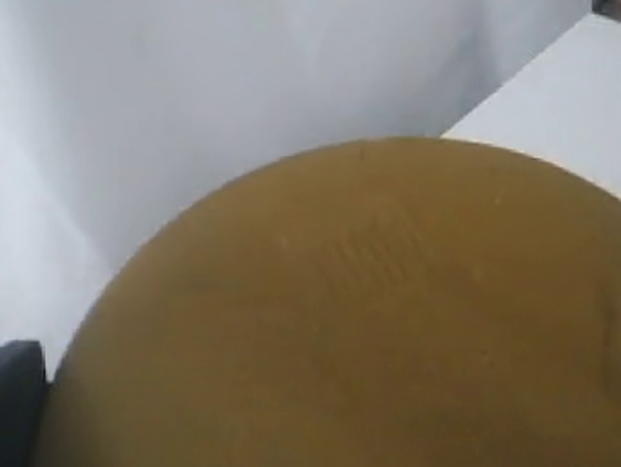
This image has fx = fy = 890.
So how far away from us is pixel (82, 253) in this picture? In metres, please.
0.690 metres.

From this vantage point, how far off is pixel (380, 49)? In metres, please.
0.785 metres.

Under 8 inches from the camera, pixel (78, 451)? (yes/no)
Yes.

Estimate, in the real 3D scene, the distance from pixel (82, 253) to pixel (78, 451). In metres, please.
0.614 metres.

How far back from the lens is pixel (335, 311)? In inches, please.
3.6 inches.

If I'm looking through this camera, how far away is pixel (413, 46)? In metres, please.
0.810 metres.

